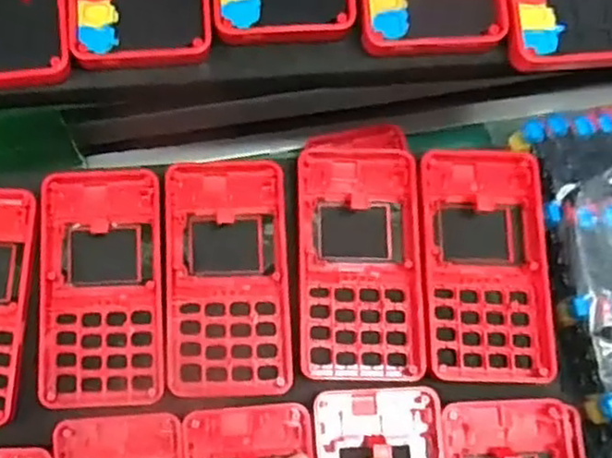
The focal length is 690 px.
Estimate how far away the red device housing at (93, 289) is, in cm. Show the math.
Edges: (101, 170), (101, 408)
Physical span ≈ 12.3 cm
Span in pixels = 408 − 170 = 238 px
Distance = focal length × physical span ÷ span in pixels = 690 × 12.3 ÷ 238 = 35.7 cm
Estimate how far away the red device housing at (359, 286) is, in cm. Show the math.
Edges: (358, 146), (364, 382)
Physical span ≈ 12.3 cm
Span in pixels = √((364 − 358)² + (382 − 146)²) = 236 px
Distance = focal length × physical span ÷ span in pixels = 690 × 12.3 ÷ 236 = 36.0 cm
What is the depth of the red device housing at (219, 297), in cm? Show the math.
Edges: (227, 162), (230, 397)
Physical span ≈ 12.2 cm
Span in pixels = √((230 − 227)² + (397 − 162)²) = 235 px
Distance = focal length × physical span ÷ span in pixels = 690 × 12.2 ÷ 235 = 35.8 cm
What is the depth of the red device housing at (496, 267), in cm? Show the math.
Edges: (478, 150), (494, 384)
Physical span ≈ 12.2 cm
Span in pixels = √((494 − 478)² + (384 − 150)²) = 235 px
Distance = focal length × physical span ÷ span in pixels = 690 × 12.2 ÷ 235 = 35.8 cm
